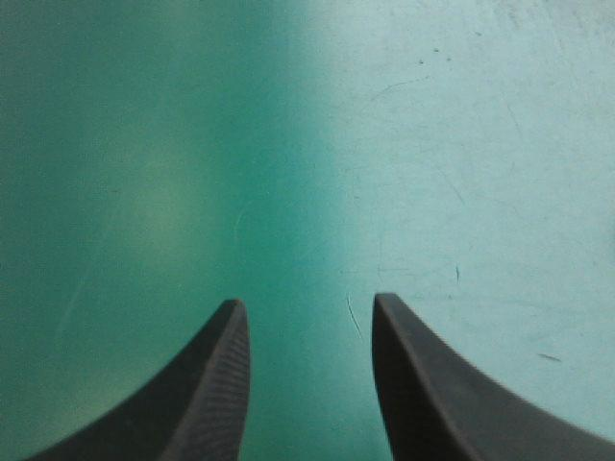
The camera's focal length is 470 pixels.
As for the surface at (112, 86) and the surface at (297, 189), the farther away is the surface at (112, 86).
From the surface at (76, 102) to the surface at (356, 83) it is 0.182 metres.
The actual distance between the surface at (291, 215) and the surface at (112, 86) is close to 0.157 metres.
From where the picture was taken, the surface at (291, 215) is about 0.257 metres away.
